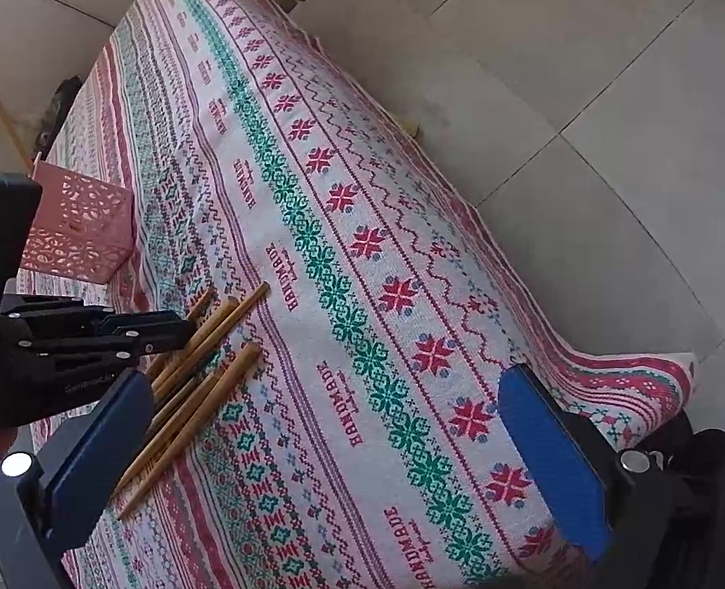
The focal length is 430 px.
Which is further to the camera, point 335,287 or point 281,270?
point 281,270

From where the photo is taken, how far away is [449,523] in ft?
0.468

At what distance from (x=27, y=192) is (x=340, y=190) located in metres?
0.139

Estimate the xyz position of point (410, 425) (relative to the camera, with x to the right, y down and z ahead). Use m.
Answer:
(0.018, 0.050, 0.159)

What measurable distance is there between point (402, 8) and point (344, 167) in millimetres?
556

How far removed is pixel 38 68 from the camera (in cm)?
79.1

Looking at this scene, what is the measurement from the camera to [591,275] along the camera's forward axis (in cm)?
40.6

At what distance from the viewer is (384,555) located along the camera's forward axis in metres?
0.155

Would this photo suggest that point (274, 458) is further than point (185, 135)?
No

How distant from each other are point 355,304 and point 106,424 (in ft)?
0.377

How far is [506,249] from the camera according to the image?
46.5 centimetres

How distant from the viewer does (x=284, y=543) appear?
0.186 m

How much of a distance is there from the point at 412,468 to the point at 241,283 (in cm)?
13.5

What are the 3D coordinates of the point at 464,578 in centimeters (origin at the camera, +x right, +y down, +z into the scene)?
(4.1, 10.8, 13.5)

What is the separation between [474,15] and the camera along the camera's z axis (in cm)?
50.8

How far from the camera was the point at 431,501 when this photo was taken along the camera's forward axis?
14.8cm

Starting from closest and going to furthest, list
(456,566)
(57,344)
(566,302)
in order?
1. (456,566)
2. (57,344)
3. (566,302)

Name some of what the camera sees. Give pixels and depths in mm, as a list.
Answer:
- grey tiled floor (614, 106): 396 mm
